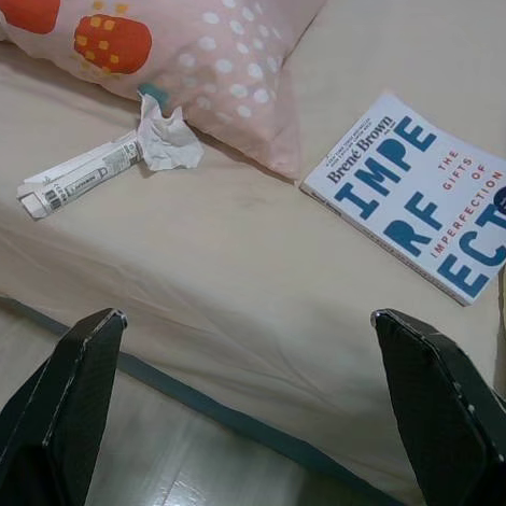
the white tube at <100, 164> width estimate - 3.5 cm
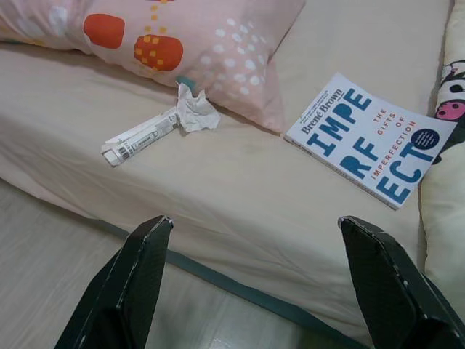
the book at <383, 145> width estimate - 20.2 cm
